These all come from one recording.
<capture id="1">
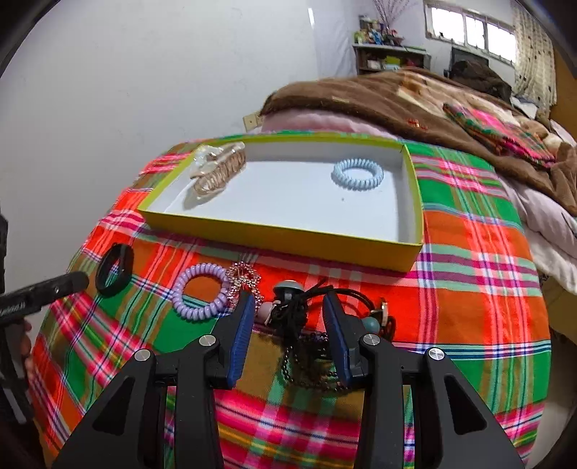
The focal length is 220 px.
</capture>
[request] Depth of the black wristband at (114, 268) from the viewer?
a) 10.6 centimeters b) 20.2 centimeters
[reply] b)
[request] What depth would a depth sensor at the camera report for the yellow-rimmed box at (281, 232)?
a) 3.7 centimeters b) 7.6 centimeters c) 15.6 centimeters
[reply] c)
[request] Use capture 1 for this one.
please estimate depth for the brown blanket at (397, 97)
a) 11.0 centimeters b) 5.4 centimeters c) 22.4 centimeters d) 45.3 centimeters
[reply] d)
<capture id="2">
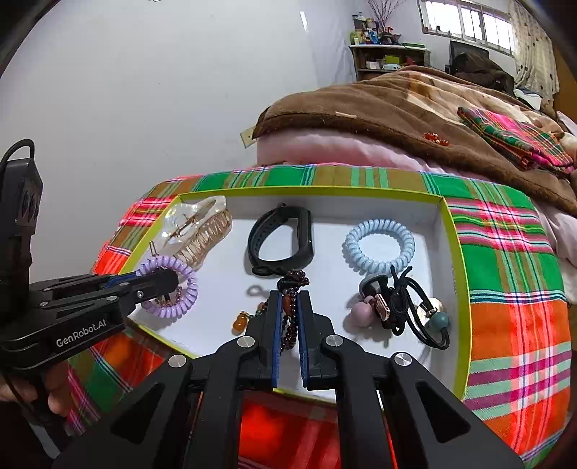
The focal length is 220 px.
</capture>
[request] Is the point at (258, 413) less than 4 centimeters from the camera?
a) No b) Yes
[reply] a)
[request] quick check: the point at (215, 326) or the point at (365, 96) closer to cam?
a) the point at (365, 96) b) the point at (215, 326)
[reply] b)
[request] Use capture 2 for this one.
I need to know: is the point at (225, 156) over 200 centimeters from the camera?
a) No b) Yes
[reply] a)
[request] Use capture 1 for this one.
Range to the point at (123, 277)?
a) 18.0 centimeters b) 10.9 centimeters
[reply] a)
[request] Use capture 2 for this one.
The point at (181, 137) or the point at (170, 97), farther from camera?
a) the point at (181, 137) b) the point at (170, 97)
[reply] a)
